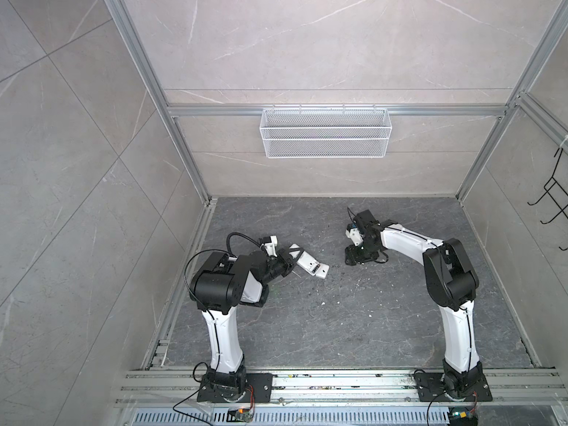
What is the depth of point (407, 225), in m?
1.133
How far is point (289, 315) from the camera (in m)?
0.886
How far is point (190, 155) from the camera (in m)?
1.080
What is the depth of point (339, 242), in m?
1.073
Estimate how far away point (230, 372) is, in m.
0.636
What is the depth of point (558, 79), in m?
0.762
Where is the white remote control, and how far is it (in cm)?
(307, 261), 94.1 cm
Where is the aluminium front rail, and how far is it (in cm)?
(346, 389), 76.1 cm
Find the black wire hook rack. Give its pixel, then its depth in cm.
(554, 188), 78.1 cm
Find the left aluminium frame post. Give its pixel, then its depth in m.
(139, 41), 0.777 m
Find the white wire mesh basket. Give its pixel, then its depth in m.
(367, 135), 0.899 m
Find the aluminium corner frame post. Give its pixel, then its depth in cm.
(548, 45), 78.0 cm
